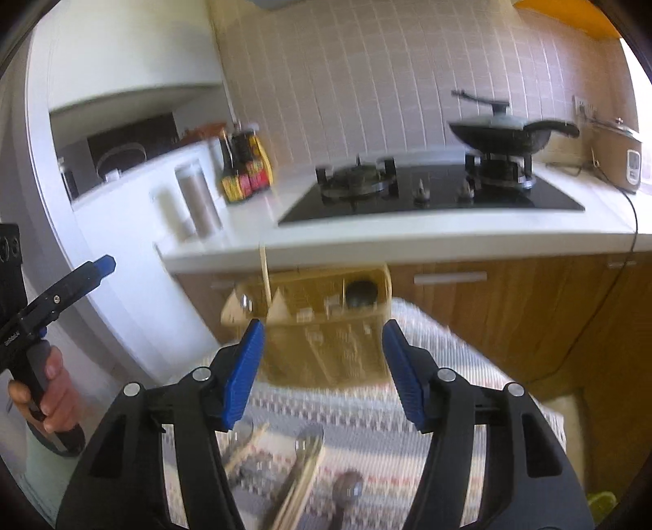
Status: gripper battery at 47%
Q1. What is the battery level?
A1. 47%

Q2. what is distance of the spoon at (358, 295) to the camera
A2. 0.275 meters

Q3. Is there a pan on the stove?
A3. Yes, a dark pan with a lid is on the right burner.

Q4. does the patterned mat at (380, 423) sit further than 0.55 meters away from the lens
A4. no

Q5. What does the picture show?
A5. A gripper faces a yellow utensil basket and some spoons on a striped cloth in a kitchen, with a gas cooktop behind and a hand holding another gripper at the left.

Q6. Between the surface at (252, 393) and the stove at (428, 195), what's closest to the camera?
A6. the surface at (252, 393)

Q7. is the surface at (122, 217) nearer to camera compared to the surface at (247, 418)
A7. no

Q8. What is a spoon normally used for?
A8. Eating, stirring or serving food.

